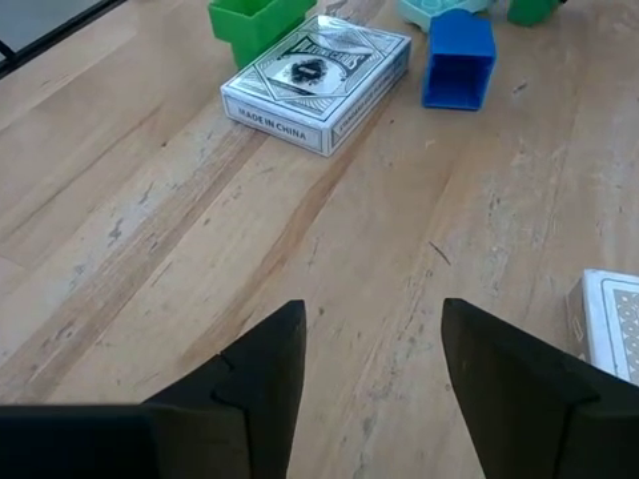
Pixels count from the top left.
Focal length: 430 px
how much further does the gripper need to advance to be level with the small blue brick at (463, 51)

131 millimetres

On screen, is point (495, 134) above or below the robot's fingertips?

above

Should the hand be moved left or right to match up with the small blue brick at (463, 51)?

right

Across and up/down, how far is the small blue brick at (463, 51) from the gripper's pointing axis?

54 millimetres to the right / 69 millimetres up

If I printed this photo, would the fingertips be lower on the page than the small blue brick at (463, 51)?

yes

